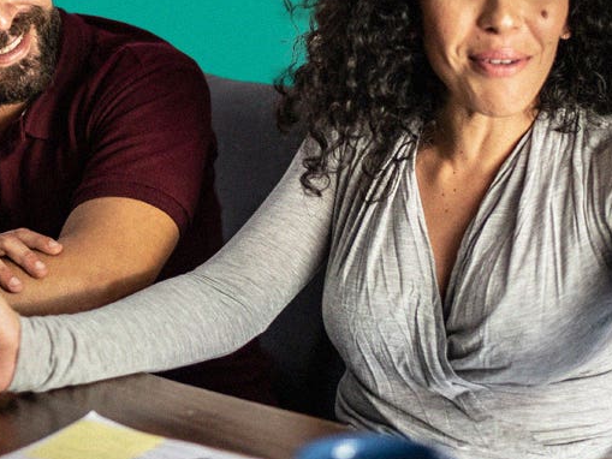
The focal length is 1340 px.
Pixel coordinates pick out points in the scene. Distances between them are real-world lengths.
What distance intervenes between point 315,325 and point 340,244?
0.30 m

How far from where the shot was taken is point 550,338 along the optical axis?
1416mm

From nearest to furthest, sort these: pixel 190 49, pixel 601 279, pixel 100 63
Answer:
pixel 601 279 → pixel 100 63 → pixel 190 49

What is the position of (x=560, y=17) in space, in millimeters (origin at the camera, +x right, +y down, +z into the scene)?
(280, -234, 1472)

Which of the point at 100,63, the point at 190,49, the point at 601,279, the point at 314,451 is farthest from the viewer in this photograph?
the point at 190,49

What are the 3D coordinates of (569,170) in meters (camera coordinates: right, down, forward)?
(0.28, -0.06, 1.43)

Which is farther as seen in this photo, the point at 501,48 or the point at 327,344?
the point at 327,344

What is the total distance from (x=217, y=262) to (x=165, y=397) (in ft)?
0.99

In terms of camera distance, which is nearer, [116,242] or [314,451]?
[314,451]

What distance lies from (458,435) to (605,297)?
214mm

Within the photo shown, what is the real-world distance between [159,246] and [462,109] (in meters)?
0.40

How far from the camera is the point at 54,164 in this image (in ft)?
5.79

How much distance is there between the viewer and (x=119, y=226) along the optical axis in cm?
158

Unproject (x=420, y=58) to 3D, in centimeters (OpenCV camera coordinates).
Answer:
(14, -21, 162)

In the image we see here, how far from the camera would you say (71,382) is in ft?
4.03

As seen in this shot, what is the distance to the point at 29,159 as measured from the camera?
5.79 feet

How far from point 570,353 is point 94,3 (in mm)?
2203

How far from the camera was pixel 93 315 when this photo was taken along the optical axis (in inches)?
50.9

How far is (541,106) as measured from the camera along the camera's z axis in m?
1.51

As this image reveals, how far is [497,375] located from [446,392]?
0.19ft

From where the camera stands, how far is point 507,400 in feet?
4.67

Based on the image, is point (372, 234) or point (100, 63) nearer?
point (372, 234)

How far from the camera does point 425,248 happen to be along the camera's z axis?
1.48 metres
